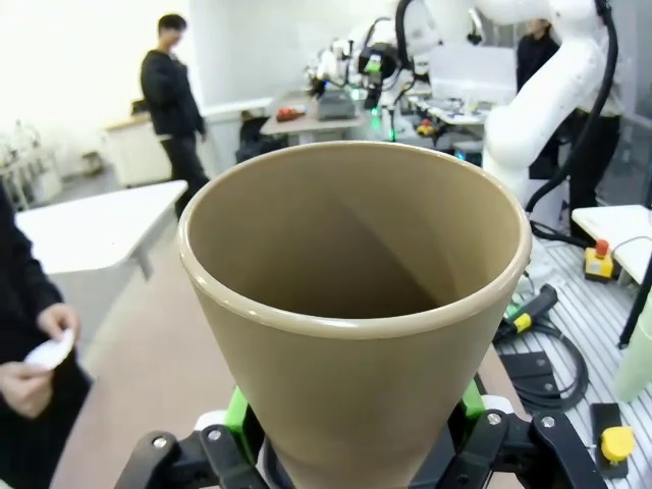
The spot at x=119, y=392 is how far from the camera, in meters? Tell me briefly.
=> The depth of the spot at x=119, y=392 is 0.45 meters.
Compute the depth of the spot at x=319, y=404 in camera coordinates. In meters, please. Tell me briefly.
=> From where the picture was taken, the spot at x=319, y=404 is about 0.07 meters away.
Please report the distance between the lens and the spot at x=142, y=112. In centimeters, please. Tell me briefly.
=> From the viewpoint of this photo, the spot at x=142, y=112 is 383 centimeters away.
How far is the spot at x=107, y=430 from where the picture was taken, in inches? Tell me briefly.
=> The z-distance from the camera to the spot at x=107, y=430 is 16 inches.
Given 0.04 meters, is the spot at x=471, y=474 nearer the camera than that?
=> Nope.
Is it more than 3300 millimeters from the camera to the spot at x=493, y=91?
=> Nope.
